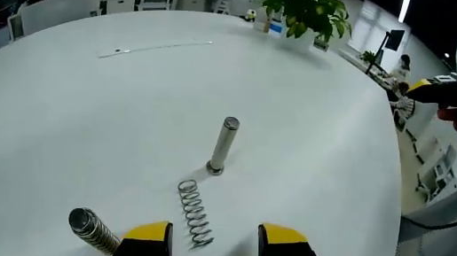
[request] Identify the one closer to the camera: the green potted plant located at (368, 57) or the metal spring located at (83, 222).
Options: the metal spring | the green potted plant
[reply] the metal spring
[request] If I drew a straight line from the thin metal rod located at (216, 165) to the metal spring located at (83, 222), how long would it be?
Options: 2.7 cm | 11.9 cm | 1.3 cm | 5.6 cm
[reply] 11.9 cm
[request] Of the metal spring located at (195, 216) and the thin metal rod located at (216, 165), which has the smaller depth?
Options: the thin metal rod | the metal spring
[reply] the metal spring
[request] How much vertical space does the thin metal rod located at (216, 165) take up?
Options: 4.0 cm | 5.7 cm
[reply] 5.7 cm
